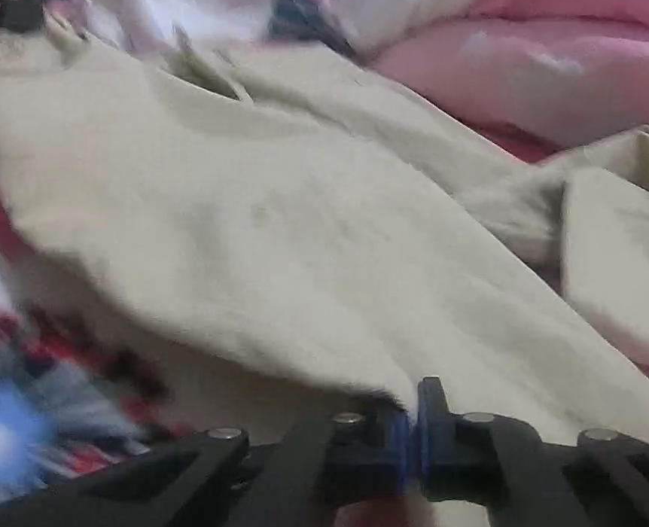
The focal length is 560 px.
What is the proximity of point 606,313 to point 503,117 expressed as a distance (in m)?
0.207

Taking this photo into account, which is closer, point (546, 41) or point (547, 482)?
point (547, 482)

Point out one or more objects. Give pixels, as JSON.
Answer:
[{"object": "beige garment", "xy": [247, 220]}]

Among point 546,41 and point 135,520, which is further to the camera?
point 546,41

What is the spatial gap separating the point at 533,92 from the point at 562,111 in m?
0.027

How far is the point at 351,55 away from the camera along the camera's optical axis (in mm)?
510

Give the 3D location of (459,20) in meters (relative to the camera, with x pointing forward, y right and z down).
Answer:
(0.418, 0.104, -0.198)

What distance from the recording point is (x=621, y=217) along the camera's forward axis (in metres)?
0.315

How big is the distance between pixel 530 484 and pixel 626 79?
1.214ft

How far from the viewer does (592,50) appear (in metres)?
0.359

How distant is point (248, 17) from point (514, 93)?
0.961 feet

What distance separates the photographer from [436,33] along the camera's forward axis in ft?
1.428

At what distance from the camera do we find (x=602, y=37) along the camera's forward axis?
0.351 metres

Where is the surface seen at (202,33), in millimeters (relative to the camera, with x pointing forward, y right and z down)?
(521, -127, -227)

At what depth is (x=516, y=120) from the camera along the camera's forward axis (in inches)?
16.08

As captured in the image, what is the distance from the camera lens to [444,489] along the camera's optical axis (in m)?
0.090

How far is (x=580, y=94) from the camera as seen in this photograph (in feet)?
1.215
